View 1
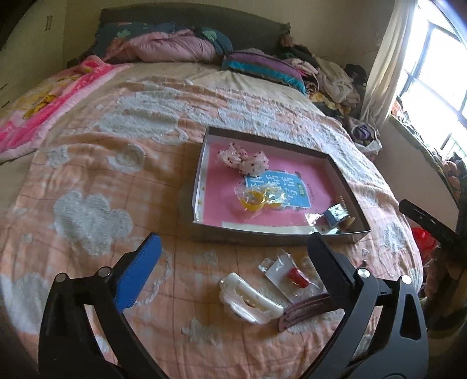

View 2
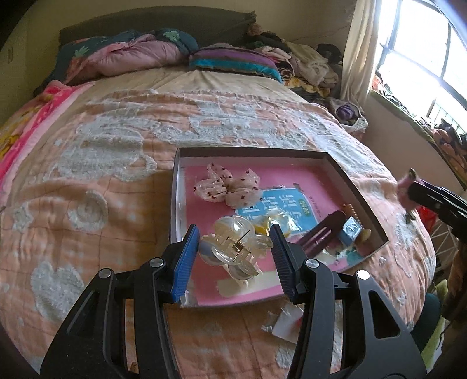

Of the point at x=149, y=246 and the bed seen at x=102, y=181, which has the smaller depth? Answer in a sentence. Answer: The point at x=149, y=246 is nearer.
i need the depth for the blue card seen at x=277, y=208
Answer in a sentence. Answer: The depth is 24.9 centimeters.
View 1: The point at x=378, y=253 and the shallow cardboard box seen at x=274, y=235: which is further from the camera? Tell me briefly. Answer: The point at x=378, y=253, by depth.
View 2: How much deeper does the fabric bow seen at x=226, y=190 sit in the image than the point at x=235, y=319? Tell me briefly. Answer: Looks like 9.0 centimeters.
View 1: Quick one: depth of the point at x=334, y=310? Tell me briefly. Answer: Roughly 18.1 centimeters from the viewpoint.
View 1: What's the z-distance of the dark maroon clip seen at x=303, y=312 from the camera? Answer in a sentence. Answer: It's about 17.3 centimeters away.
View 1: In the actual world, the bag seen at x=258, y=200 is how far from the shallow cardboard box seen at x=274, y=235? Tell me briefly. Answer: About 7.3 centimeters, straight-line.
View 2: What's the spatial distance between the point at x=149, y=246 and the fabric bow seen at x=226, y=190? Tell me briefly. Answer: Around 12.2 centimeters, point to point.
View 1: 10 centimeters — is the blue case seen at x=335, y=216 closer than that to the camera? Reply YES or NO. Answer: NO
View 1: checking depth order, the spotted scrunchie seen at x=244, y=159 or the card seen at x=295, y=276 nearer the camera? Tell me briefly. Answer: The card, it seems.
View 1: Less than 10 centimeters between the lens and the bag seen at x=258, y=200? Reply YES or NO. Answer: NO
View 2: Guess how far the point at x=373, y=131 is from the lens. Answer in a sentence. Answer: The point at x=373, y=131 sits about 131.1 centimeters away.
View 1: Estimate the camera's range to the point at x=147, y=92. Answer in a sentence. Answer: It's 48.8 centimeters away.
